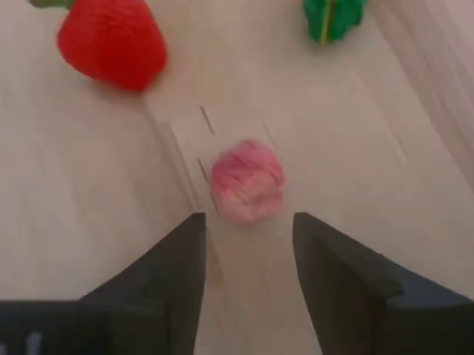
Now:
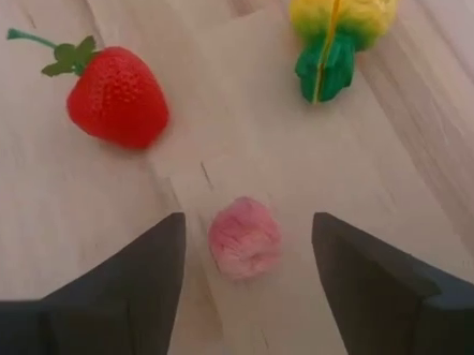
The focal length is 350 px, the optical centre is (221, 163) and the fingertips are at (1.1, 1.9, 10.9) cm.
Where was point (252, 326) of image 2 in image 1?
[253, 271]
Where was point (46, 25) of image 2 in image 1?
out of view
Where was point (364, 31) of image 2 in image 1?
out of view
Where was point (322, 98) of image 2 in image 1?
[330, 37]
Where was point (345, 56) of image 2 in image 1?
out of view
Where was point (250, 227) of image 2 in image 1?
[254, 168]
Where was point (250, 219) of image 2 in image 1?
[254, 160]
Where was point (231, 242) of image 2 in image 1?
[233, 183]
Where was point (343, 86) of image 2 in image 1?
[353, 24]
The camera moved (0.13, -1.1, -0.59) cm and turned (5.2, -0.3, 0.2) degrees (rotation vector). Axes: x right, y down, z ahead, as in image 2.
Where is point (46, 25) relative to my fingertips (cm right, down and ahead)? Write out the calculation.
In image 1: out of view, so can't triangulate
Estimated depth ≈ 18.7 cm
Right of the camera = (x − centre x) × depth ÷ focal length = (46 − 221) × 18.7 ÷ 350 = -9.3 cm
Down from the camera = (y − centre y) × depth ÷ focal length = (25 − 163) × 18.7 ÷ 350 = -7.4 cm
From the fingertips = (right, down, depth) − fingertips = (-9.3, -7.4, 18.7) − (1.1, 1.9, 10.9) = (-10.4, -9.3, 7.8) cm
Between the fingers? no
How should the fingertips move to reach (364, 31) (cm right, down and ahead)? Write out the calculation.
In image 1: out of view, so can't triangulate
Estimated depth ≈ 14.9 cm
Right of the camera = (x − centre x) × depth ÷ focal length = (364 − 221) × 14.9 ÷ 350 = 6.1 cm
Down from the camera = (y − centre y) × depth ÷ focal length = (31 − 163) × 14.9 ÷ 350 = -5.6 cm
From the fingertips = (right, down, depth) − fingertips = (6.1, -5.6, 14.9) − (1.1, 1.9, 10.9) = (5.0, -7.5, 4.0) cm
Between the fingers? no
